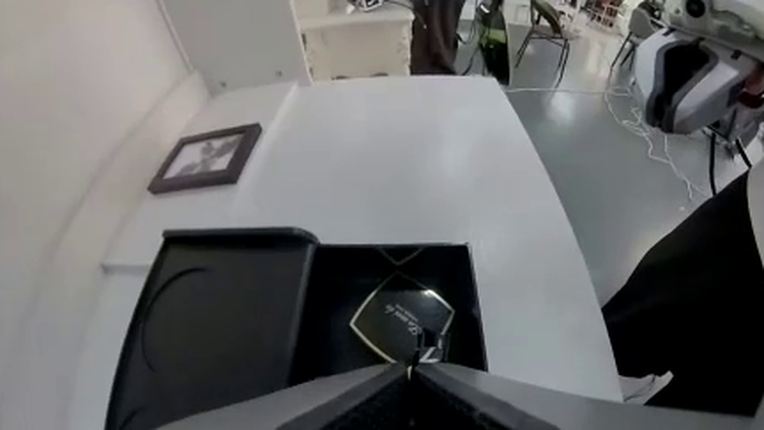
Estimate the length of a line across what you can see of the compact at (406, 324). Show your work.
Actual size: about 6.5 cm
Edges: (377, 354), (437, 294)
Size in the image = sqrt((437 - 377)^2 + (354 - 294)^2) = 85 px
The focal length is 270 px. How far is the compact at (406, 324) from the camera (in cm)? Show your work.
Distance = focal length * actual size / size in the image = 270 * 6.5 / 85 = 20.6 cm
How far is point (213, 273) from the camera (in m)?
0.171
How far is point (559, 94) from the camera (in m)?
2.050
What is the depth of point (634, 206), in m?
1.356
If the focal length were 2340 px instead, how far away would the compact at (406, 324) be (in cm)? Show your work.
Distance = focal length * actual size / size in the image = 2340 * 6.5 / 85 = 178.9 cm
